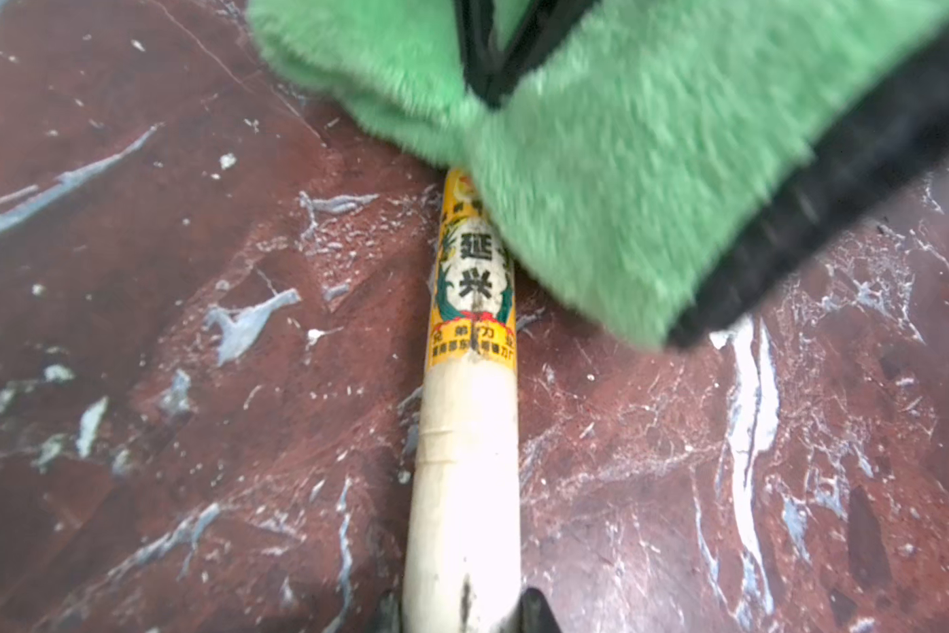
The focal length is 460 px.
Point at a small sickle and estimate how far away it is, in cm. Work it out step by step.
Pixel: (462, 508)
Endpoints: (414, 458), (518, 459)
Span in the image = √((518 − 414)² + (459 − 458)²) = 104 px
True span ≈ 2.2 cm
Distance = focal length × true span / span in the image = 460 × 2.2 / 104 = 9.7 cm
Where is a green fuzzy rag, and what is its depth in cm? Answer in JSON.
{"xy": [620, 154], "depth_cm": 9.0}
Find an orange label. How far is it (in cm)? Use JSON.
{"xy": [472, 282], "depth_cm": 11.2}
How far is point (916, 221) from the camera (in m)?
0.220
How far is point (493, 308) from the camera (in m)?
0.110
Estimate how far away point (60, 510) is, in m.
0.094
